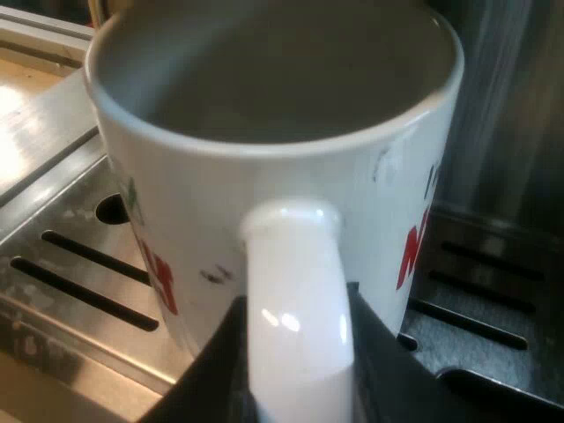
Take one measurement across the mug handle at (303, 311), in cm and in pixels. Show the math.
Actual span ≈ 1.7 cm
Opposite edges: (246, 314), (349, 310)
Apparent span = √((349 - 246)² + (314 - 310)²) = 103 px
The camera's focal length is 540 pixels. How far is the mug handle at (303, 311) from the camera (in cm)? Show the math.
Depth = focal length × actual span / apparent span = 540 × 1.7 / 103 = 8.9 cm
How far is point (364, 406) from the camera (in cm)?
7.7
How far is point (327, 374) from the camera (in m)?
0.083
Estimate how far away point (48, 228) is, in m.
0.221
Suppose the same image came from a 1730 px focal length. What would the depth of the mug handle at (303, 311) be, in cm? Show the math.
Depth = focal length × actual span / apparent span = 1730 × 1.7 / 103 = 28.6 cm
